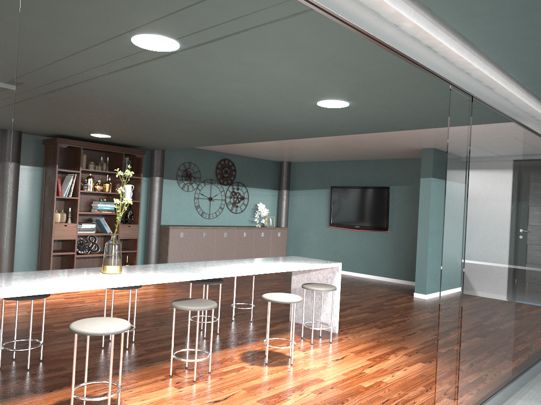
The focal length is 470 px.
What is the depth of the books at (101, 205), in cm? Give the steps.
Edge pixels: (91, 205), (114, 206)
Physical size ≈ 33.5 cm
Size in pixels = √((114 − 91)² + (206 − 205)²) = 23 px
Depth = focal length × physical size ÷ size in pixels = 470 × 33.5 ÷ 23 = 684.6 cm
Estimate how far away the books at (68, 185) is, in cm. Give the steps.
Edge pixels: (69, 174), (63, 196)
Physical size ≈ 31.9 cm
Size in pixels = √((69 − 63)² + (196 − 174)²) = 23 px
Depth = focal length × physical size ÷ size in pixels = 470 × 31.9 ÷ 23 = 651.9 cm
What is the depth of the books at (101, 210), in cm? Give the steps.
Edge pixels: (91, 210), (115, 211)
Physical size ≈ 35.4 cm
Size in pixels = √((115 − 91)² + (211 − 210)²) = 24 px
Depth = focal length × physical size ÷ size in pixels = 470 × 35.4 ÷ 24 = 693.2 cm
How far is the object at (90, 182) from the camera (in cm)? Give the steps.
Edge pixels: (90, 173), (90, 191)
Physical size ≈ 25.8 cm
Size in pixels = 191 − 173 = 18 px
Depth = focal length × physical size ÷ size in pixels = 470 × 25.8 ÷ 18 = 673.7 cm
